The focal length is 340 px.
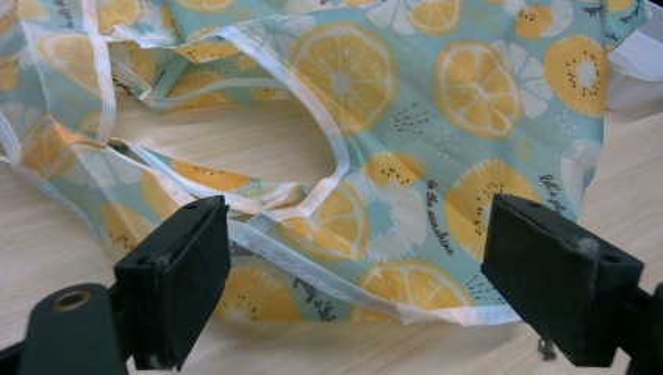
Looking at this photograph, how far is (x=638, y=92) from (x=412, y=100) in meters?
0.27

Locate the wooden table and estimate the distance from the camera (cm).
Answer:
[47,250], 14.1 cm

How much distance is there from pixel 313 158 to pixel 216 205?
0.13 meters

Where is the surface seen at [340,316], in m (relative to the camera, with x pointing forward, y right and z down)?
(0.145, 0.004, 0.055)

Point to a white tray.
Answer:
(637,71)

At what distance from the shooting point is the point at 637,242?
0.23m

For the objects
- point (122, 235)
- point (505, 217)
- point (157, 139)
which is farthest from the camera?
point (157, 139)

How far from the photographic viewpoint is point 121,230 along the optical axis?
0.14 metres

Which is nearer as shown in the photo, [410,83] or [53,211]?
[53,211]

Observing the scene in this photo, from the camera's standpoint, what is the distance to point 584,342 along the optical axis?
0.219ft

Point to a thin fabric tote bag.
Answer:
(469, 100)

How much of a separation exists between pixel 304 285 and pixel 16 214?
130 mm

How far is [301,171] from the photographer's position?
0.20 meters

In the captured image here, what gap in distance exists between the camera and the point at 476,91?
186 millimetres

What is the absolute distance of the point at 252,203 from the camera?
0.17 meters

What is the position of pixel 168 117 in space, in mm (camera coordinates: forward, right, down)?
(206, -100, -43)

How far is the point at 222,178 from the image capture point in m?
0.18

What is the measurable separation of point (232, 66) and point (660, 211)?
1.087 ft

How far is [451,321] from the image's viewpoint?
150 millimetres

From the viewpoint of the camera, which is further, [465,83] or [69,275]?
[465,83]
